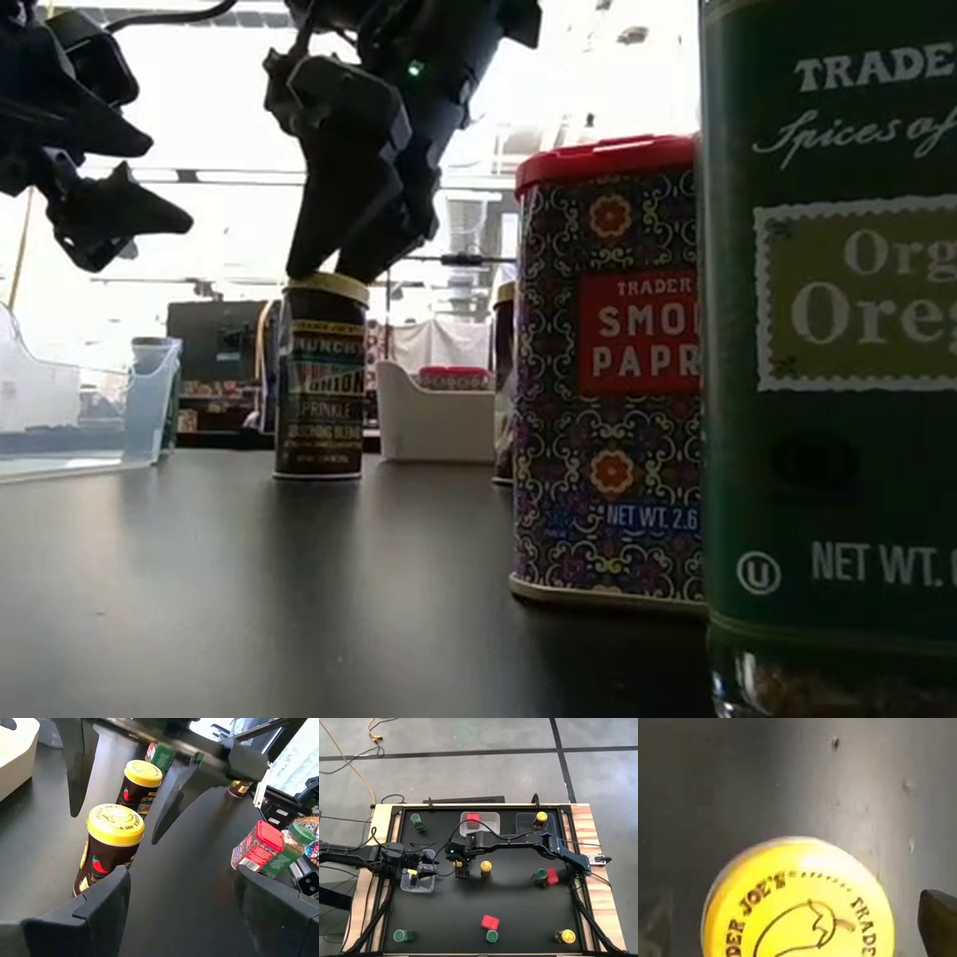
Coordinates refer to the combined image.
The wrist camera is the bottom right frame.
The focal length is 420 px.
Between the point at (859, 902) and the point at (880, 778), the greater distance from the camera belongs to the point at (880, 778).
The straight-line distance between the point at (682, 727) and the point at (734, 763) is 36 mm.
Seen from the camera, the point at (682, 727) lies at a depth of 223 mm.
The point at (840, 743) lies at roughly 228 mm from the camera.
